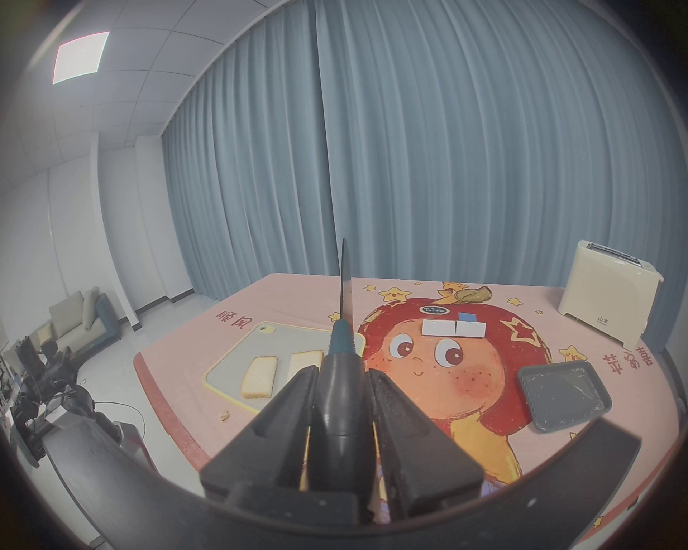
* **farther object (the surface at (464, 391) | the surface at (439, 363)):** The surface at (439, 363).
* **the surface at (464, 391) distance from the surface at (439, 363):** 6 cm.
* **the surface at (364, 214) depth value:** 101 cm.
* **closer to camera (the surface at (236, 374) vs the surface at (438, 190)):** The surface at (236, 374).
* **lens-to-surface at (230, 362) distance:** 29 cm.
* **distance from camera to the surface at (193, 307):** 225 cm.
